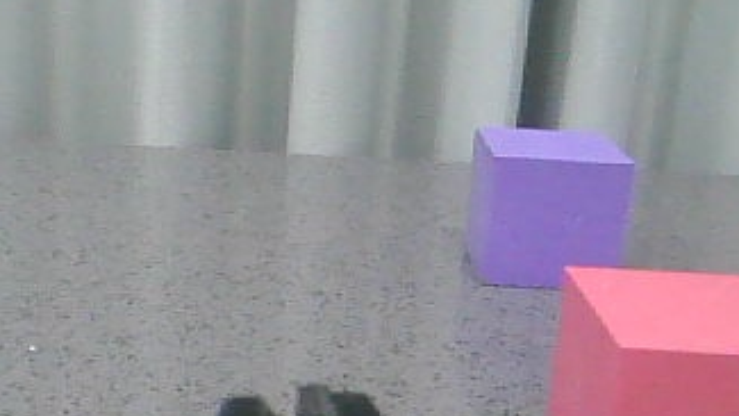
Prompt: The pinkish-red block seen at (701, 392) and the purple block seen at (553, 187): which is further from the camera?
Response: The purple block

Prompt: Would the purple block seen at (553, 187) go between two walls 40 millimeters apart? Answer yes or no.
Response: No

